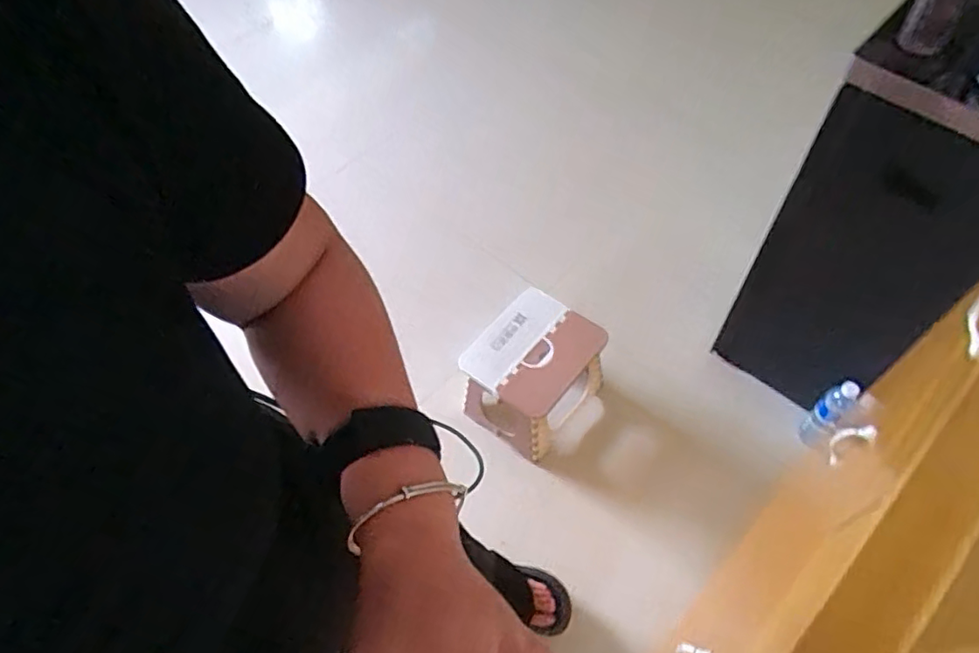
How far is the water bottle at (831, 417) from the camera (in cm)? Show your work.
Opposite edges: (856, 382), (804, 444)
Actual size ≈ 18.4 cm
Size in the image = √((856 − 804)² + (444 − 382)²) = 81 px
Focal length ≈ 600 px
Distance = focal length × actual size / size in the image = 600 × 18.4 / 81 = 136.3 cm
